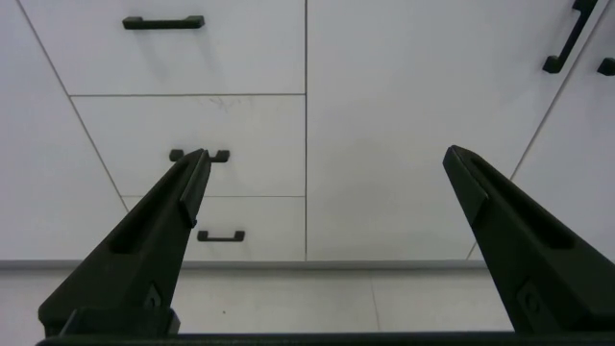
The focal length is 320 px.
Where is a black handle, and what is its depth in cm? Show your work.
Location: (133, 23)
Edges: (123, 23), (204, 22)
Size in pixels = √((204 − 123)² + (23 − 22)²) = 81 px
Real size ≈ 10.6 cm
Depth = focal length × real size ÷ size in pixels = 320 × 10.6 ÷ 81 = 41.9 cm
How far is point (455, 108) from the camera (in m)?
0.506
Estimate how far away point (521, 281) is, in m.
0.086
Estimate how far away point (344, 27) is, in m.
0.431
